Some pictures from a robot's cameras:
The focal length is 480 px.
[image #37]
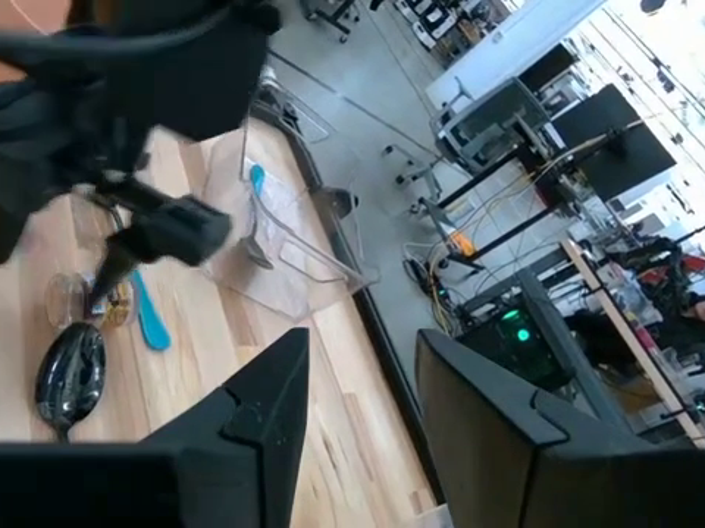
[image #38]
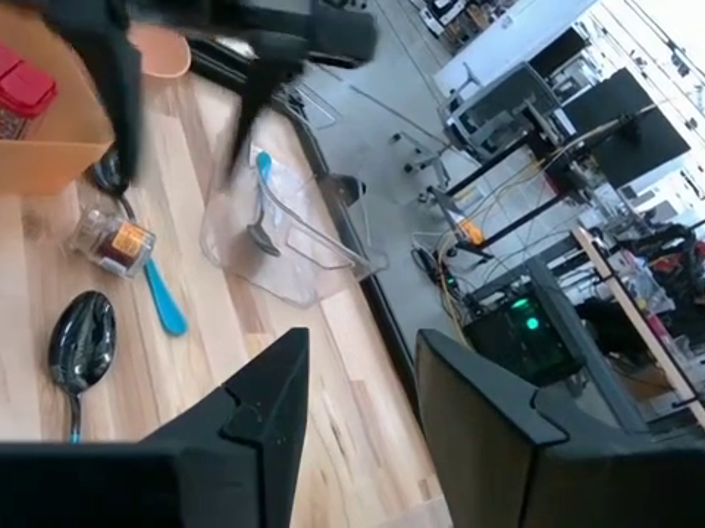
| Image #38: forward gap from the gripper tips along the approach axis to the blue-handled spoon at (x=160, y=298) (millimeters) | 264 |
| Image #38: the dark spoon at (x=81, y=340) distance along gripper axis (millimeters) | 175 |
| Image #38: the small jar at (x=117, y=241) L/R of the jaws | left |
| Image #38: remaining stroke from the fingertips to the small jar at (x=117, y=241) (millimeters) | 251 |
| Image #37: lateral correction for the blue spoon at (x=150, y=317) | left |
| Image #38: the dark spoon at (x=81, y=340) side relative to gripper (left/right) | left |
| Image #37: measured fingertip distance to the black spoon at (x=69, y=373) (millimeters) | 262 |
